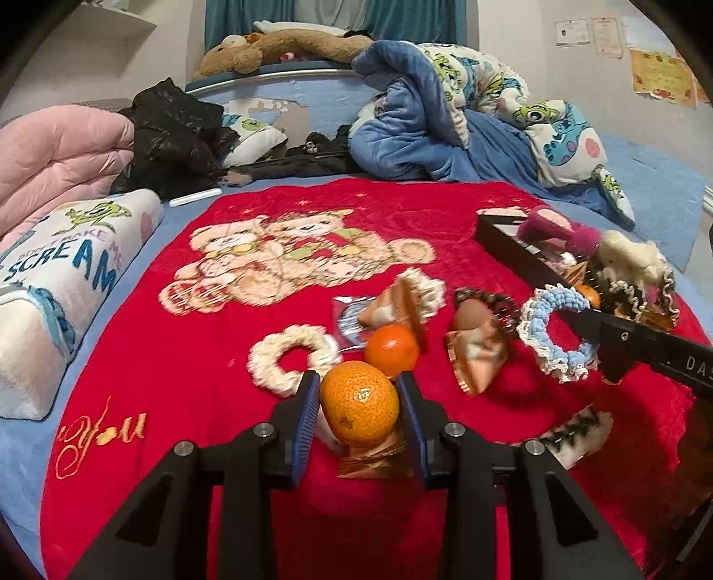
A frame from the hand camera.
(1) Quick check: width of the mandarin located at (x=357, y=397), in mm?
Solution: 31 mm
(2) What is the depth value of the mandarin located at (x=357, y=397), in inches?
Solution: 4.0 in
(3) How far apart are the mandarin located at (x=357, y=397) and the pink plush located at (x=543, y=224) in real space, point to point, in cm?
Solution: 39.1 cm
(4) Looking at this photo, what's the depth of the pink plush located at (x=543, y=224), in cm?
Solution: 32.6 cm
